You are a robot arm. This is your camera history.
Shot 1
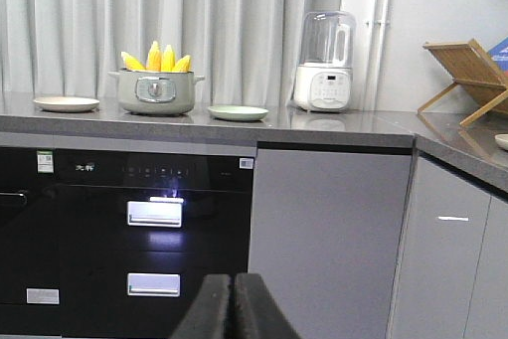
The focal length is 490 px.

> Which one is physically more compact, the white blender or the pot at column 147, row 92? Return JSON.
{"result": "pot"}
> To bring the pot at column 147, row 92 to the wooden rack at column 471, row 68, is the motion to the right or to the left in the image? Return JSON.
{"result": "right"}
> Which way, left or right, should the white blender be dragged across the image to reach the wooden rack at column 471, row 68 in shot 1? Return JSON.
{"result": "right"}
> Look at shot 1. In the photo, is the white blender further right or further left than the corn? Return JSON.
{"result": "right"}
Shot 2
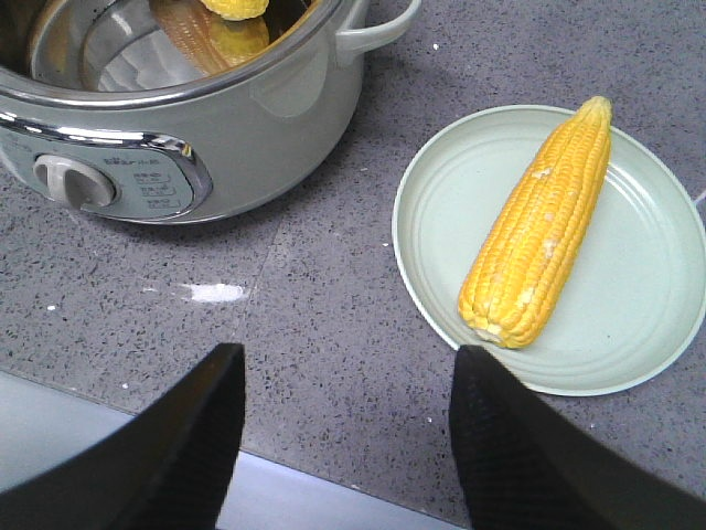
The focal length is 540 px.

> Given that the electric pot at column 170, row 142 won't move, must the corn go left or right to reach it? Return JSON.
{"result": "left"}
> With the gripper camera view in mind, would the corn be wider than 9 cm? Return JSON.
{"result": false}
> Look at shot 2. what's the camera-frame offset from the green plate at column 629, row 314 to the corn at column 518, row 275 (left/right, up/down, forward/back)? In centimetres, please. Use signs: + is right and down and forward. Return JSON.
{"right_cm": -7.9, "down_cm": -2.6, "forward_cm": -3.5}
